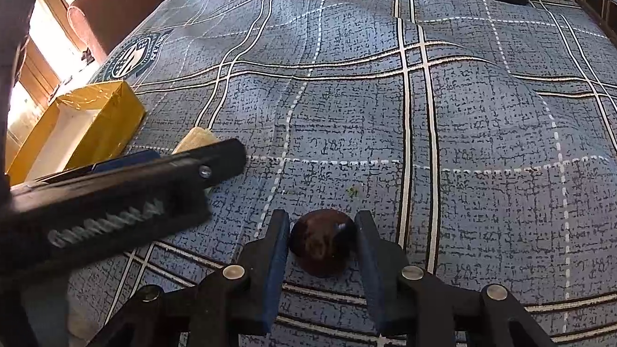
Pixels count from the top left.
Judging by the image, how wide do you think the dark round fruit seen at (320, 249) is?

The dark round fruit seen at (320, 249): about 2.7 centimetres.

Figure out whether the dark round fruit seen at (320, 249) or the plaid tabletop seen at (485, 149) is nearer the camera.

The dark round fruit is nearer the lens.

